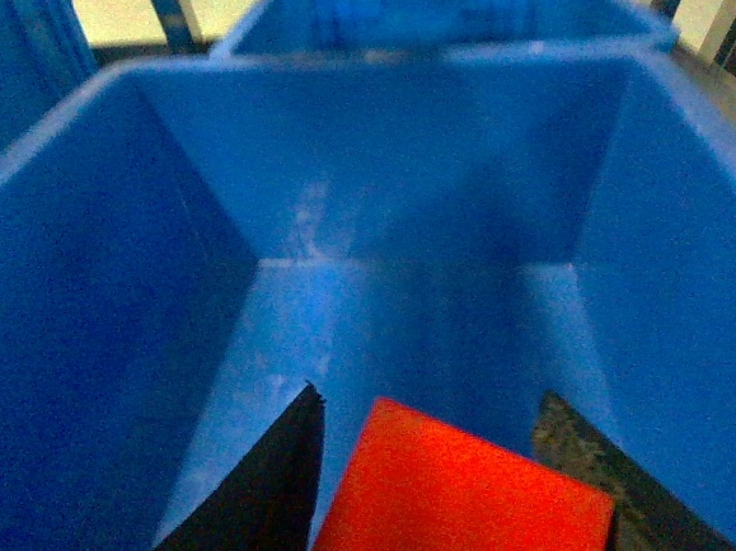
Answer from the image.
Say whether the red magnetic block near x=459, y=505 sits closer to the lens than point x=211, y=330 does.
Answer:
yes
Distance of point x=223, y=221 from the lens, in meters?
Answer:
about 0.417 meters
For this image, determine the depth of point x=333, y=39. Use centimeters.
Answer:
about 72.1 centimeters
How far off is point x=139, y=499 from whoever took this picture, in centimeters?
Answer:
about 29.7 centimeters
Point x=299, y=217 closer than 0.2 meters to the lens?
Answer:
no
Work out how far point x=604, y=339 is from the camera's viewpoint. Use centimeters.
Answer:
about 33.6 centimeters
